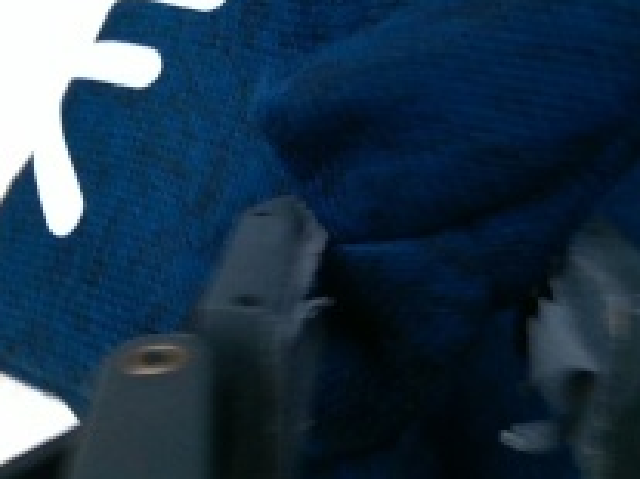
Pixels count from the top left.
<question>What's the camera's distance to the hat located at column 570, row 35?
Options: 7.7 cm | 4.4 cm | 1.5 cm | 2.6 cm</question>
<answer>7.7 cm</answer>
<question>how far the surface at column 165, row 434 from the hat located at column 570, row 35
Options: 10.3 cm | 6.2 cm</question>
<answer>6.2 cm</answer>
<question>Depth of the surface at column 585, row 270 from the viewer?
Options: 23.9 cm | 16.6 cm | 11.6 cm | 8.1 cm</question>
<answer>8.1 cm</answer>
<question>The surface at column 585, row 270 from the surface at column 128, row 412, distance?
Options: 1.2 cm | 2.5 cm | 5.5 cm</question>
<answer>5.5 cm</answer>
<question>Looking at this photo, what's the depth of the surface at column 635, row 443?
Options: 4.3 cm | 7.4 cm</question>
<answer>7.4 cm</answer>
<question>Along the viewing direction, how far away is the surface at column 109, row 431?
Options: 6.2 cm | 3.5 cm | 2.0 cm</question>
<answer>6.2 cm</answer>
<question>how far away is the surface at column 499, row 131 from the camera in this shot
Options: 30.9 cm | 8.2 cm | 15.9 cm</question>
<answer>8.2 cm</answer>
<question>I want to know how far the surface at column 109, row 431 is from the surface at column 635, row 443.
Options: 5.6 cm | 10.0 cm | 18.1 cm</question>
<answer>5.6 cm</answer>
